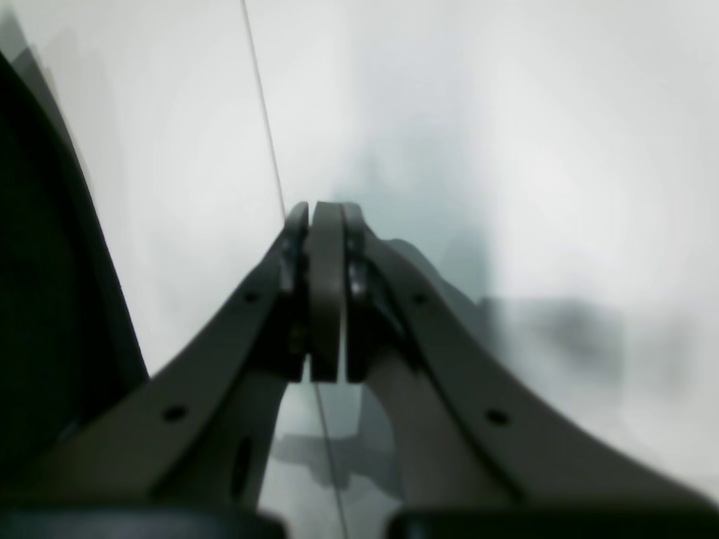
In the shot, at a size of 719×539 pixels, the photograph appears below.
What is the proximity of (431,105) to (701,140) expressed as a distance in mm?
80

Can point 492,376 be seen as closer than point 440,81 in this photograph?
Yes

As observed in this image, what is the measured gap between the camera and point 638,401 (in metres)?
0.138

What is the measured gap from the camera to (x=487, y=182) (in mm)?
142

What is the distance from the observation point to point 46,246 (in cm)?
18.0

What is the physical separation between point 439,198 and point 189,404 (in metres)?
0.113

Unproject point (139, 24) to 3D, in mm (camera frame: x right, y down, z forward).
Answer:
(-97, -108, 174)

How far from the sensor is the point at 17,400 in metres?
0.189

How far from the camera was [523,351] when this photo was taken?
14.6cm

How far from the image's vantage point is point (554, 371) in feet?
0.472

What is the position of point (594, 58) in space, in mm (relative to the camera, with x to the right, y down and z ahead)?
(72, -65, 130)

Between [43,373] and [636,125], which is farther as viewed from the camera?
[43,373]

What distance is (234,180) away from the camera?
169 mm

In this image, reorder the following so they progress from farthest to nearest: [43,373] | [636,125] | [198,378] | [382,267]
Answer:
[43,373] > [636,125] > [382,267] > [198,378]

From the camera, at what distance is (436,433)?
66mm

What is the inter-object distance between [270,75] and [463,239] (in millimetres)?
98

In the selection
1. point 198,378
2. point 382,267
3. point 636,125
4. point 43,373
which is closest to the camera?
point 198,378

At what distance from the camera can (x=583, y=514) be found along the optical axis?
1.55 inches

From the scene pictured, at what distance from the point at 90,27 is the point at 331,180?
139 mm

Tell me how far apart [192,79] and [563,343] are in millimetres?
176

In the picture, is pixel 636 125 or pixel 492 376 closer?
pixel 492 376

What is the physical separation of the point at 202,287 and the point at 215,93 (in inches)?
3.26

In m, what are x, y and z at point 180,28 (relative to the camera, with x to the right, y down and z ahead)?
(-0.076, -0.102, 0.168)
